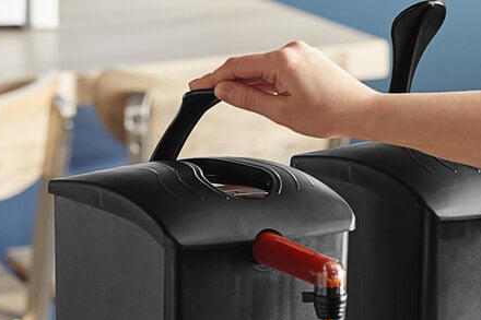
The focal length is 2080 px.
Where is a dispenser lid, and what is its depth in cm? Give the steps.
Pixel: (212, 199)
Edges: (50, 188), (352, 212)
Size in the image = sqrt((352 - 50)**2 + (212 - 188)**2) = 303 px
Physical size ~ 21.9 cm
Depth = focal length * physical size / size in the image = 2080 * 21.9 / 303 = 150.3 cm
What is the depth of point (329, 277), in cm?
139.4
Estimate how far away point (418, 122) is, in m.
1.525
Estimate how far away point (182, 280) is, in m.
1.465
